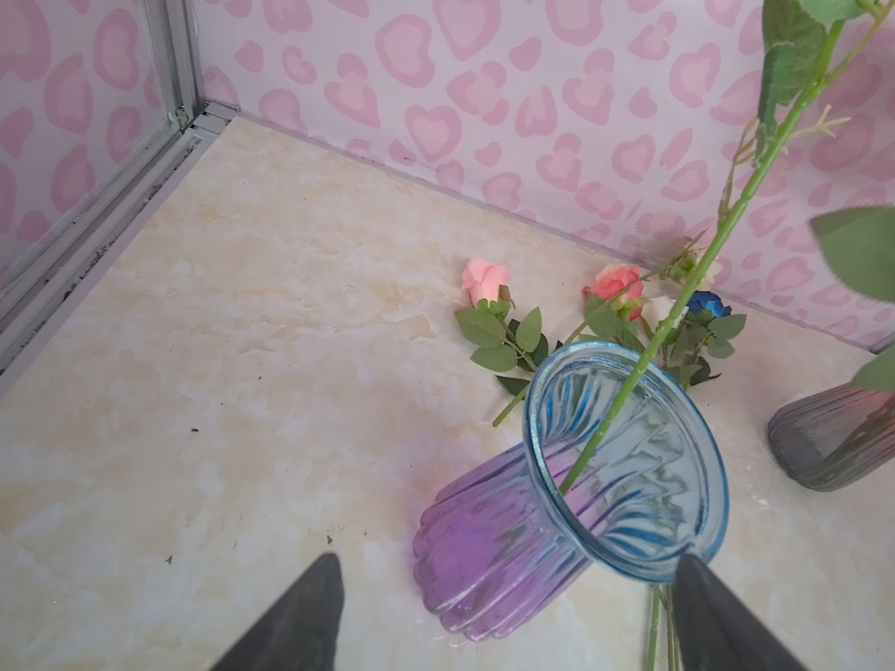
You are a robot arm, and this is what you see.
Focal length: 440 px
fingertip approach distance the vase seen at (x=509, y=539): 0.10 m
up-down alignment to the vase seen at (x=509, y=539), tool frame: down by 0.11 m
